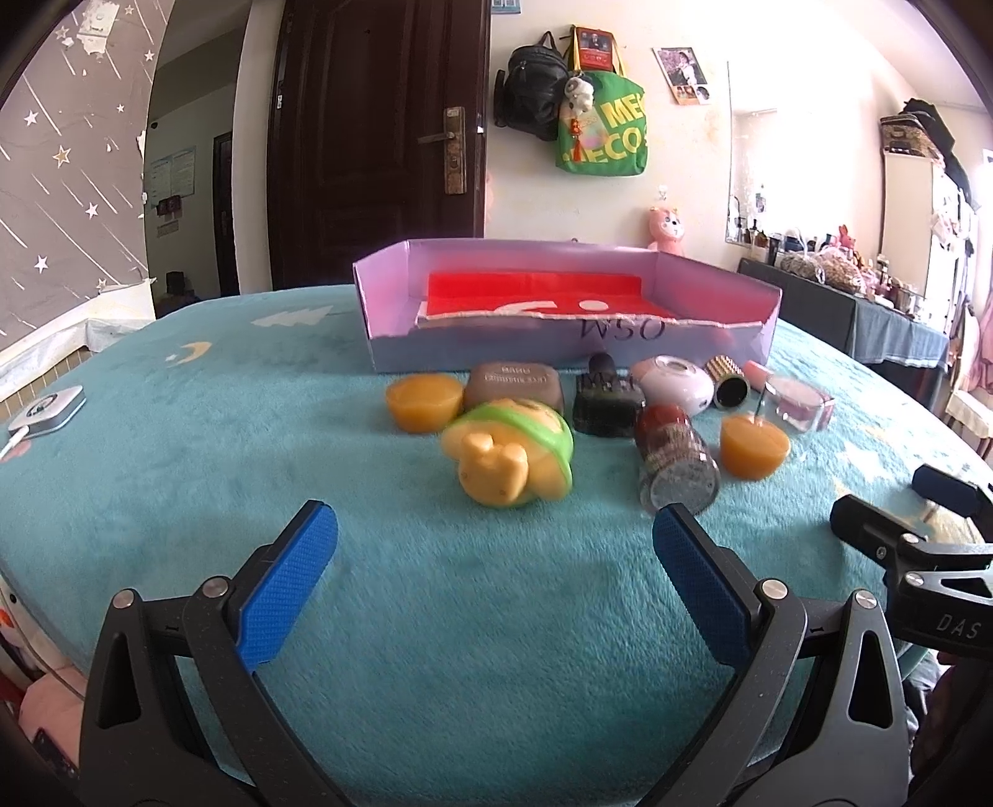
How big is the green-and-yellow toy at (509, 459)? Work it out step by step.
Physical span ≈ 3.5 cm
Endpoints: (501, 399), (516, 505)
Span in pixels = sqrt((516 - 501)^2 + (505 - 399)^2) = 107 px
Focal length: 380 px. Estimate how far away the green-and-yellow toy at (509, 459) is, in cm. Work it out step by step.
Distance = focal length * physical span / span in pixels = 380 * 3.5 / 107 = 12.4 cm
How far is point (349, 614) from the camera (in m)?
0.09
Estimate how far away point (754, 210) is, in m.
1.23
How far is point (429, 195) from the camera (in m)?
0.95
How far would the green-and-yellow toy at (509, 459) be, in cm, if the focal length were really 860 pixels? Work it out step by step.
Distance = focal length * physical span / span in pixels = 860 * 3.5 / 107 = 28.1 cm
